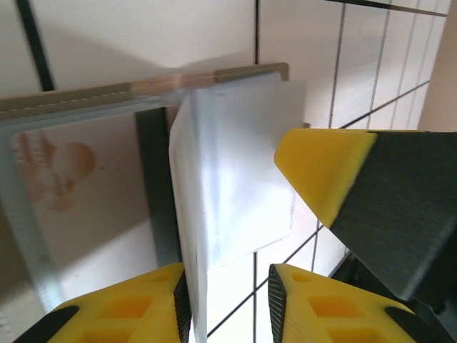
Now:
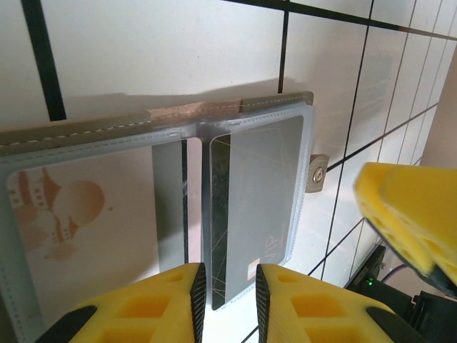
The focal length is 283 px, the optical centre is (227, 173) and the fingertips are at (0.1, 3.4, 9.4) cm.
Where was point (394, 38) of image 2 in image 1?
[374, 15]
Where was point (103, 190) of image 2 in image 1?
[93, 150]
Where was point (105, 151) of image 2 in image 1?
[92, 115]
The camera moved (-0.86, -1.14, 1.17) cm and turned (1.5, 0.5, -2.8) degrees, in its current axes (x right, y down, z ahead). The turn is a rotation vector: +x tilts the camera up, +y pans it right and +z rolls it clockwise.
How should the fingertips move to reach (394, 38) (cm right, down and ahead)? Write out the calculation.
Same point in image 1: (374, 15)
Lens distortion: small
With the camera's turn undone = (374, 15) rotated by (-1.5, -0.5, 2.8) degrees = (376, 32)
Shift in x = 376 − 394 = -18 px
Pixels from centre = 376 − 227 = 149 px
Depth = (focal length × move right − pixels from centre × move ahead) / shift = (283 × (-0.86) − 149 × 1.17) / (-18) = (-243.38 − 174.33) / (-18) = -417.71 / (-18) = 23.2 cm
Right of the camera ≈ 13.9 cm
Down from the camera ≈ -11.2 cm
Offset = (right, down, depth) − fingertips = (13.9, -11.2, 23.2) − (0.1, 3.4, 9.4) = (13.8, -14.6, 13.8) cm
Between the fingers? no
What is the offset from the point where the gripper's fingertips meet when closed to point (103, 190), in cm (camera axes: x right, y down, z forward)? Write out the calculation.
Same point in image 1: (93, 150)
Lens distortion: small
With the camera's turn undone = (93, 150) rotated by (-1.5, -0.5, 2.8) degrees = (91, 151)
Shift in y = 151 − 190 = -39 px
Pixels from centre = 151 − 173 = -22 px
Depth = (focal length × move down − pixels from centre × move ahead) / shift = (283 × (-1.14) − (-22) × 1.17) / (-39) = (-322.62 − (-25.74)) / (-39) = -296.88 / (-39) = 7.6 cm
Right of the camera = (x − centre x) × depth / focal length = (103 − 227) × 7.6 / 283 = -3.3 cm
Down from the camera = (y − centre y) × depth / focal length = (190 − 173) × 7.6 / 283 = 0.5 cm
Offset = (right, down, depth) − fingertips = (-3.3, 0.5, 7.6) − (0.1, 3.4, 9.4) = (-3.4, -2.9, -1.8) cm
Between the fingers? no
